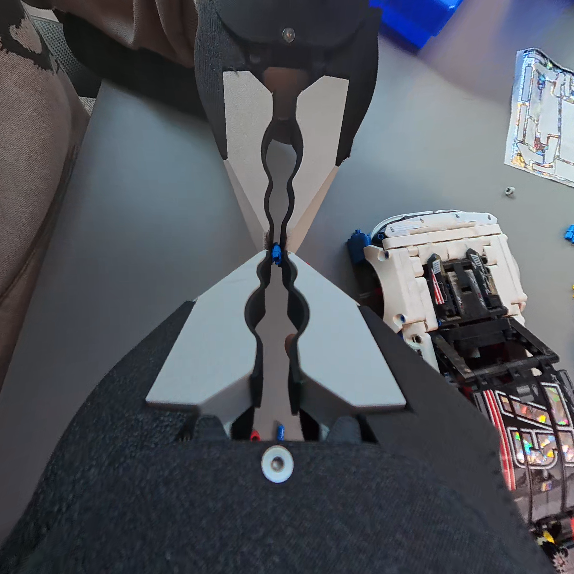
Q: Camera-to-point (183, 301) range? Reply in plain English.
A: 21.4 cm or so.
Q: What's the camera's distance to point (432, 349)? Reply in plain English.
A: It's 19.0 cm away.
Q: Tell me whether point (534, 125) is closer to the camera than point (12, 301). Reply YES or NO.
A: NO
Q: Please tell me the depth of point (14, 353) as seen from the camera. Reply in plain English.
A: Estimated at 18.8 cm.
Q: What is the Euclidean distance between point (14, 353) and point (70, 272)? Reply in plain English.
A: It's about 6.7 cm.
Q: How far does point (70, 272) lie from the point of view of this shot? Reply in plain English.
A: Somewhere near 20.3 cm.
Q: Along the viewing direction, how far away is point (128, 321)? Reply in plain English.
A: I'd estimate 20.5 cm.
